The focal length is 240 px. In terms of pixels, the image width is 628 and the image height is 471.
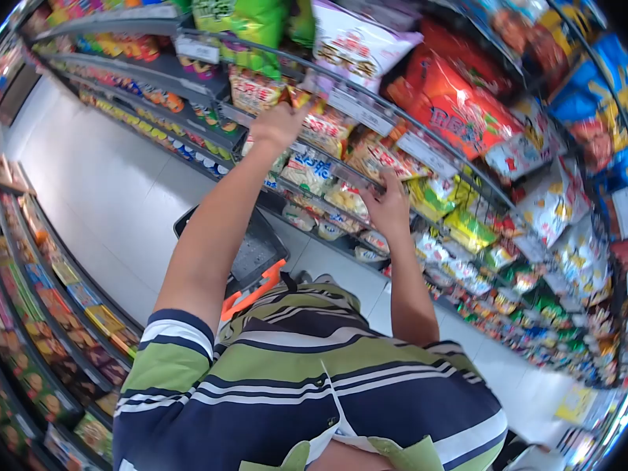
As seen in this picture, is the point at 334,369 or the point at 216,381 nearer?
the point at 216,381

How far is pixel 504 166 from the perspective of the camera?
13.70 inches

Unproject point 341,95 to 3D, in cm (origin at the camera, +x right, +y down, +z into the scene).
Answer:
(4.0, -19.7, 29.7)

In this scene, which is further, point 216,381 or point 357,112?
point 357,112

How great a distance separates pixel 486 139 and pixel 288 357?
382mm

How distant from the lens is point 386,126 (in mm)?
314

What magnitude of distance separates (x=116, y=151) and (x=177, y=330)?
2228 mm

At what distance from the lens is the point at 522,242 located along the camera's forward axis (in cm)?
34.1

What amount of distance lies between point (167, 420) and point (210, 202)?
0.27 metres

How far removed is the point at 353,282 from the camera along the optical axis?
1817 mm

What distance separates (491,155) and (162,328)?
572 mm

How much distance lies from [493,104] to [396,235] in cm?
29.2

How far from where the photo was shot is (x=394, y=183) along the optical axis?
18.42 inches

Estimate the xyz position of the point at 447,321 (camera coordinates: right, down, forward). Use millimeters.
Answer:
(1076, 687, 1644)

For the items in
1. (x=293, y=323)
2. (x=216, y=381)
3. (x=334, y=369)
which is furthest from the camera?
(x=293, y=323)

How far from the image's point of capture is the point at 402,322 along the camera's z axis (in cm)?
42.9

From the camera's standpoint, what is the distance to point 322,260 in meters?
1.59

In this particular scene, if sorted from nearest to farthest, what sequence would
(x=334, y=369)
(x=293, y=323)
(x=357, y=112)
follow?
(x=334, y=369)
(x=357, y=112)
(x=293, y=323)

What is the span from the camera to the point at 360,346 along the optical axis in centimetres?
28.5

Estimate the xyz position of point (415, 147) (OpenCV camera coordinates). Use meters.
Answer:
(0.152, -0.131, 0.324)

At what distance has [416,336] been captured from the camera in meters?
0.42

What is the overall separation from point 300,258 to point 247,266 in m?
0.35
